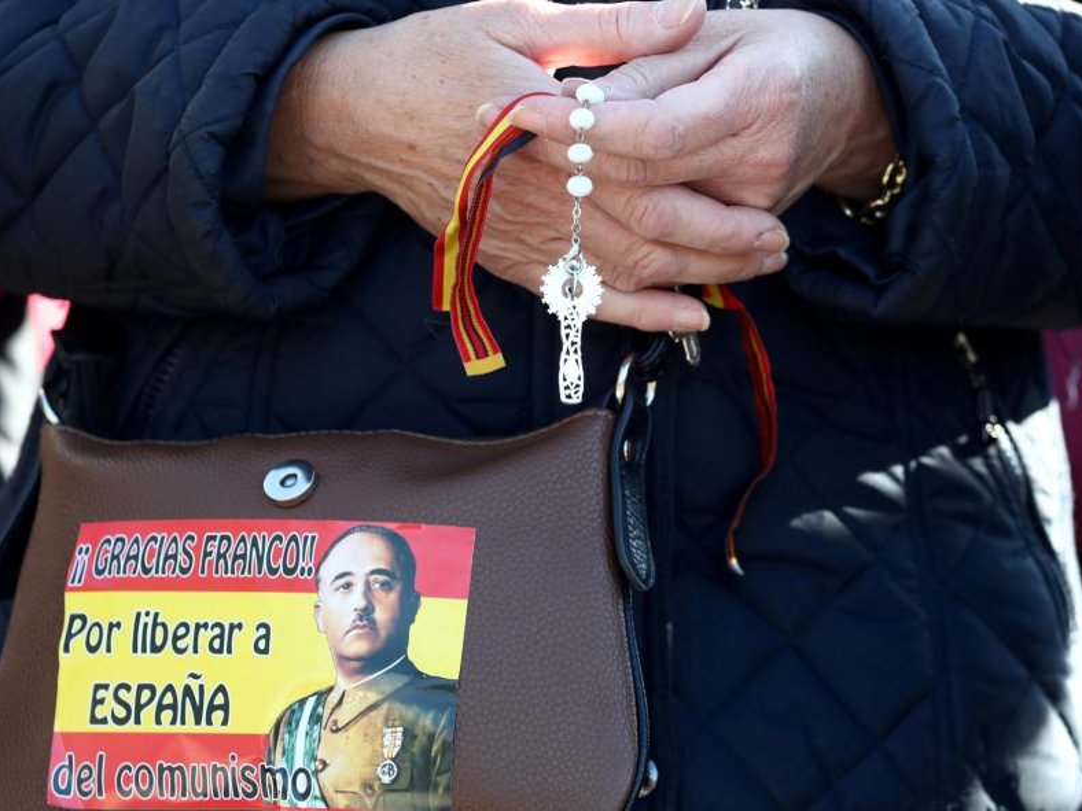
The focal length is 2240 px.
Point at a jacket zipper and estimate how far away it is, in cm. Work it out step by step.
Position in the image: (1014, 475)
Opposite edges: (959, 332), (1068, 629)
Apparent size = sqrt((1068 - 959)^2 + (629 - 332)^2) = 316 px
Real size: about 12.9 cm
Distance from the camera = focal length * real size / apparent size = 2240 * 12.9 / 316 = 91.4 cm
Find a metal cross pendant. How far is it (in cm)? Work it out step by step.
Position in the image: (571, 314)
Opposite edges: (570, 404), (573, 246)
Apparent size = sqrt((573 - 570)^2 + (404 - 246)^2) = 158 px
Real size: about 5.8 cm
Distance from the camera = focal length * real size / apparent size = 2240 * 5.8 / 158 = 82.2 cm
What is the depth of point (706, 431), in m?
0.878
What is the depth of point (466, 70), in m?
0.844
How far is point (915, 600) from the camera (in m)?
0.876
